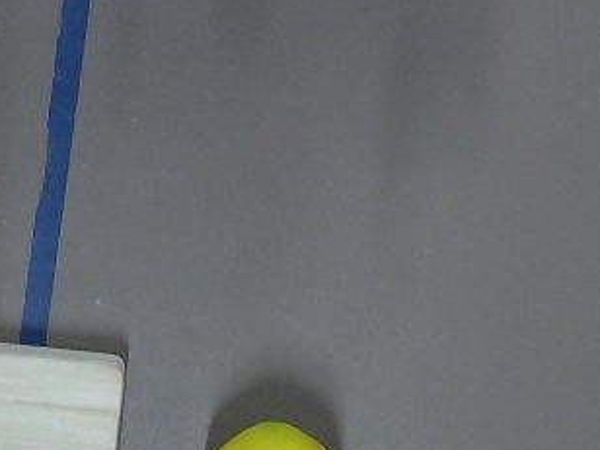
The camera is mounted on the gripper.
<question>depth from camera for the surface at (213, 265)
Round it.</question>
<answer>13in.</answer>
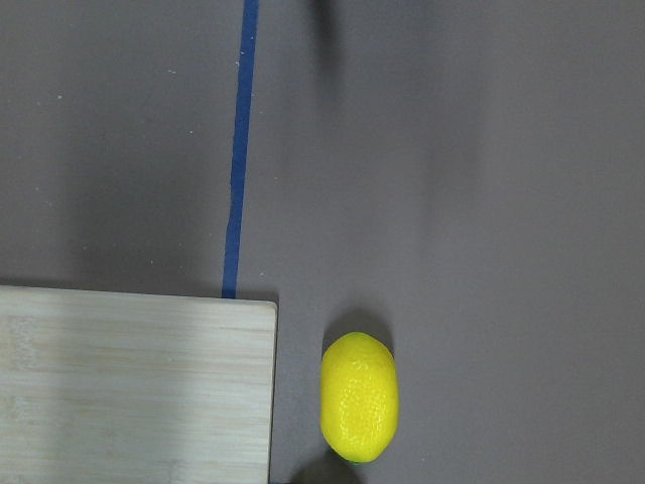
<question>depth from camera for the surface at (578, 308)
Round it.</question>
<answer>13in.</answer>
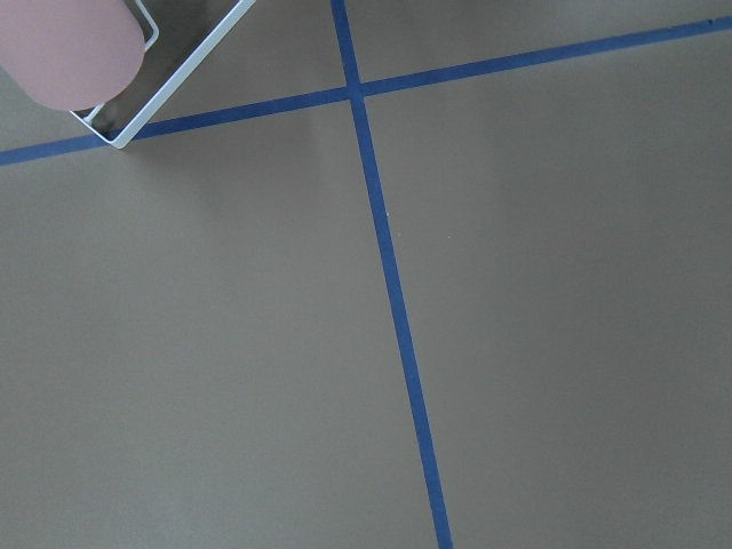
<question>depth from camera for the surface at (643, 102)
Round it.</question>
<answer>15in.</answer>
